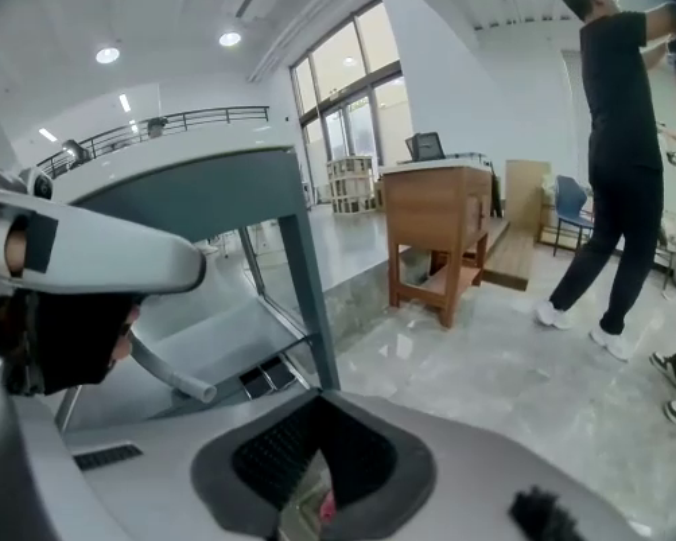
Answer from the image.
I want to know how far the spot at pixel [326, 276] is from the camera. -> 101.2 cm
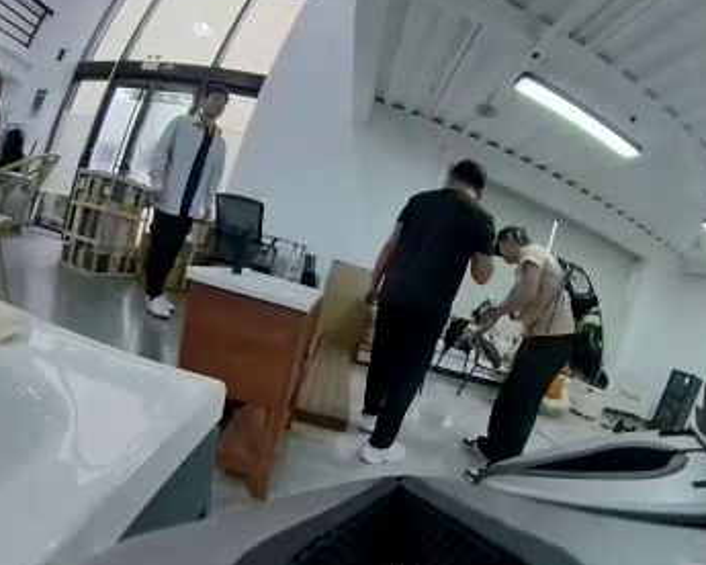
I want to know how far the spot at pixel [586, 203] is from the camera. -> 361.4 cm
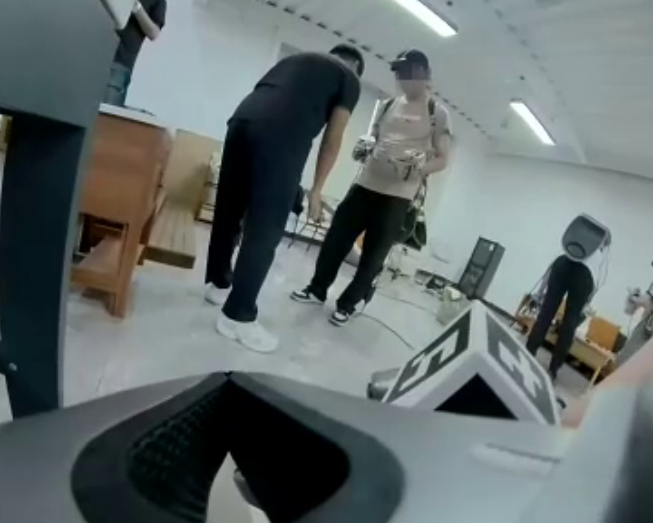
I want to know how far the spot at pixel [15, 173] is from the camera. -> 10.9 cm
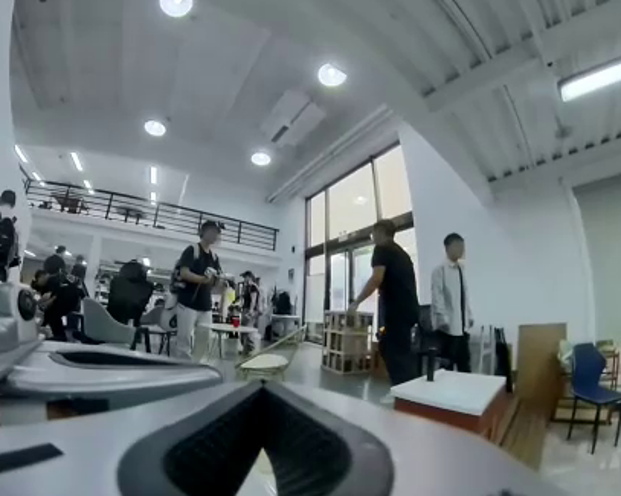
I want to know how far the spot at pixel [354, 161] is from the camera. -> 556.5 cm
